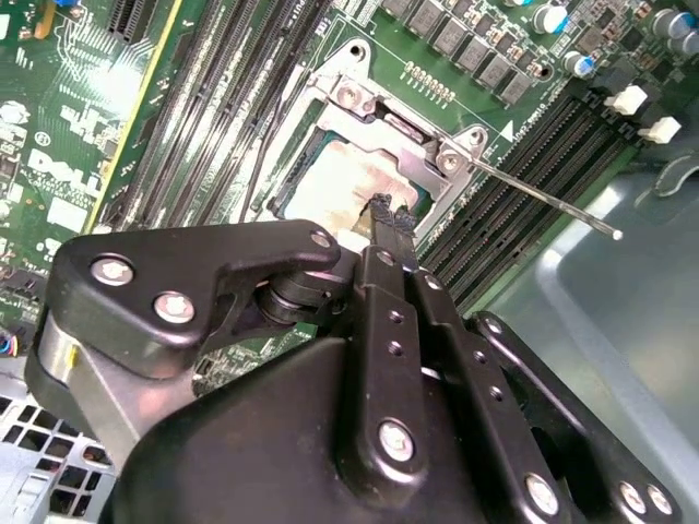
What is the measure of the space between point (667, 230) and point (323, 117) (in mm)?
132

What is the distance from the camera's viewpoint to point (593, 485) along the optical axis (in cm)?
8.1

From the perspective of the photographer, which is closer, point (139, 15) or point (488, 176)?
point (139, 15)

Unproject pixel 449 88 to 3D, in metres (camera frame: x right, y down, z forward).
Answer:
(0.037, -0.063, 0.158)

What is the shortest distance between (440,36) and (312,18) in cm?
4.3

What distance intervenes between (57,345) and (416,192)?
0.133 meters

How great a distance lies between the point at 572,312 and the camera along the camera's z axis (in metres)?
0.175

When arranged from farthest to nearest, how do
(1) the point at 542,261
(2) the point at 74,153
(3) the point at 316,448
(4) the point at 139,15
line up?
(1) the point at 542,261 → (2) the point at 74,153 → (4) the point at 139,15 → (3) the point at 316,448

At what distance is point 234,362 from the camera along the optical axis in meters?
0.228

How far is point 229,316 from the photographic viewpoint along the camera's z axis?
9.7 cm

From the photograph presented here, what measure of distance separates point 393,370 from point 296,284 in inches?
1.53

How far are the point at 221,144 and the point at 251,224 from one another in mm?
73

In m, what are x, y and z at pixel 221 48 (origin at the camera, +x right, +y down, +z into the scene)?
(-0.042, -0.071, 0.144)

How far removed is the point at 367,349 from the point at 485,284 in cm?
14.2

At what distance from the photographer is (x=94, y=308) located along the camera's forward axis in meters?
0.065

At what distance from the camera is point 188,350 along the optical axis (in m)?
0.068

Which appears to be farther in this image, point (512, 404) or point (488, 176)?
point (488, 176)

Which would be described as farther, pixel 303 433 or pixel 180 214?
pixel 180 214

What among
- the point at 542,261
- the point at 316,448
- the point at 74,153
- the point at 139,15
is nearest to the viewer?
the point at 316,448

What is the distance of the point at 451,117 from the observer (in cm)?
16.4

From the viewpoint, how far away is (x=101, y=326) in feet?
0.215

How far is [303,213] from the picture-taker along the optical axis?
17.4 cm

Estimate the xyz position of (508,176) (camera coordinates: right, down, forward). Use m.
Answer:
(0.055, -0.028, 0.147)
